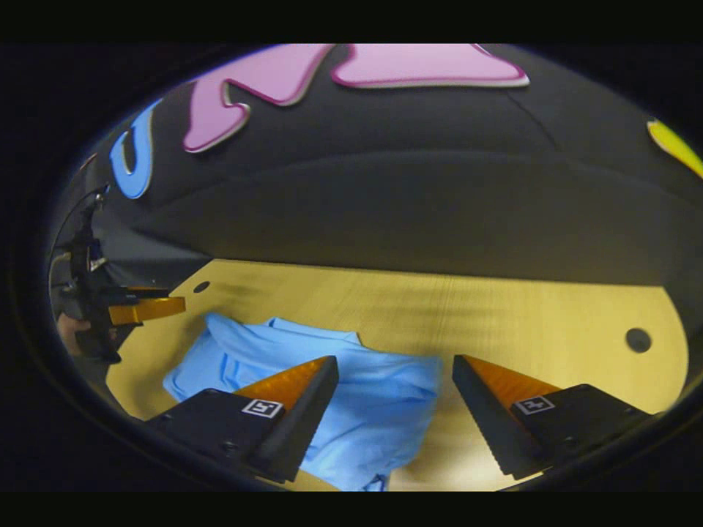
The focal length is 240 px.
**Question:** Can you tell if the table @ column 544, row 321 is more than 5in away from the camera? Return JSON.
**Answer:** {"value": true}

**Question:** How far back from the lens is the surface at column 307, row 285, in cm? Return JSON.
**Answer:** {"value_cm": 45.9}

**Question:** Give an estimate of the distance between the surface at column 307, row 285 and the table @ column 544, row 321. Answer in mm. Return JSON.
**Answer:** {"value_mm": 425}

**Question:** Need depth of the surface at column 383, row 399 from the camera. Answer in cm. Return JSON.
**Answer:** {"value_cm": 21.7}

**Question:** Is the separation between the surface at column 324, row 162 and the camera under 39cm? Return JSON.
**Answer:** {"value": true}

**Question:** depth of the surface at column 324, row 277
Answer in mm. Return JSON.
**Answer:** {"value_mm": 465}

